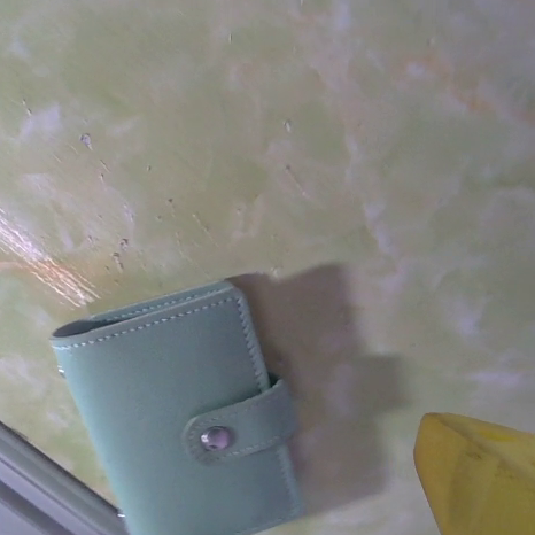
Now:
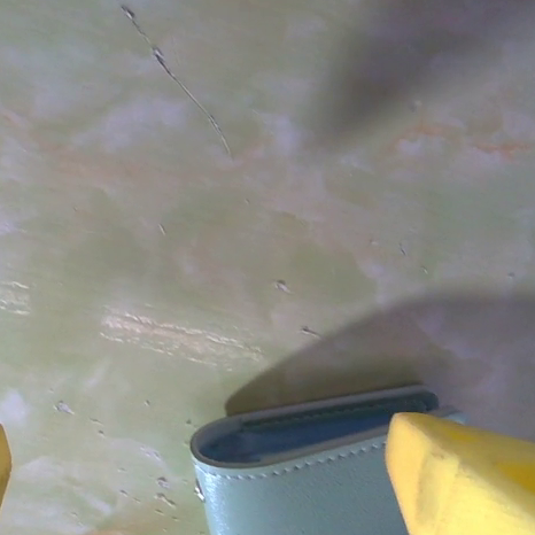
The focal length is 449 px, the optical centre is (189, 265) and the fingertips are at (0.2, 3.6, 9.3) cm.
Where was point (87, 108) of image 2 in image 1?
out of view
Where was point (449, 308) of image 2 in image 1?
[389, 204]
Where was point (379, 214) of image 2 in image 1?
[374, 106]
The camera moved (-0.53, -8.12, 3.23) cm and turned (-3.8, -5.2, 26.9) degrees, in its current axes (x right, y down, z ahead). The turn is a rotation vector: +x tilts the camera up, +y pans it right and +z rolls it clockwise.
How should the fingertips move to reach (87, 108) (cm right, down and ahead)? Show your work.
Match in image 1: out of view, so can't triangulate
Estimated depth ≈ 10.8 cm
Right of the camera = (x - centre x) * depth / focal length = (87 - 189) * 10.8 / 449 = -2.5 cm
Down from the camera = (y - centre y) * depth / focal length = (108 - 265) * 10.8 / 449 = -3.8 cm
From the fingertips = (right, down, depth) - fingertips = (-2.5, -3.8, 10.8) - (0.2, 3.6, 9.3) = (-2.7, -7.4, 1.5) cm
Would the fingertips close on that exact spot? no
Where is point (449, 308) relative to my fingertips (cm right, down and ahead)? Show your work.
Match in image 1: (389, 204)
Lens distortion: small
Corrected for the turn = (389, 204) rotated by (3.8, 5.2, -26.9) degrees = (382, 72)
Parallax in y = 72 - 308 = -236 px
Pixels from centre = 72 - 265 = -193 px
Depth = (focal length * move down - pixels from centre * move ahead) / parallax = (449 * (-8.12) - (-193) * 3.23) / (-236) = (-3645.88 - (-623.39)) / (-236) = -3022.49 / (-236) = 12.8 cm
Right of the camera = (x - centre x) * depth / focal length = (449 - 189) * 12.8 / 449 = 7.4 cm
Down from the camera = (y - centre y) * depth / focal length = (308 - 265) * 12.8 / 449 = 1.2 cm
From the fingertips = (right, down, depth) - fingertips = (7.4, 1.2, 12.8) - (0.2, 3.6, 9.3) = (7.2, -2.4, 3.5) cm
Would the fingertips close on that exact spot? no
